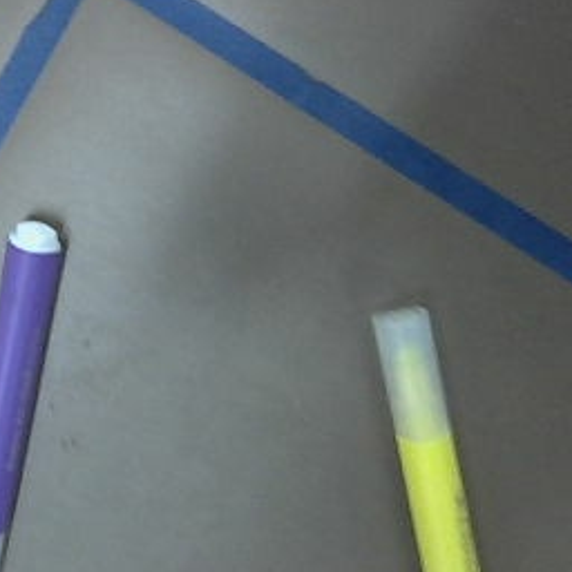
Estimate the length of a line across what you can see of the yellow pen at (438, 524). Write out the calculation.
Physical span ~ 1.6 cm
Endpoints: (413, 530), (468, 519)
Apparent span = sqrt((468 - 413)**2 + (530 - 519)**2) = 56 px
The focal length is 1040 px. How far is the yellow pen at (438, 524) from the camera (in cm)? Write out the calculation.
Depth = focal length * physical span / apparent span = 1040 * 1.6 / 56 = 29.7 cm
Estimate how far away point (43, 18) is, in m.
0.29
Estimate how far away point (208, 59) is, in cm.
29.0
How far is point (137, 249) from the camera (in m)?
0.30
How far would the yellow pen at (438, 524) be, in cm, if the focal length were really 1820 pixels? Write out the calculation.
Depth = focal length * physical span / apparent span = 1820 * 1.6 / 56 = 52.0 cm
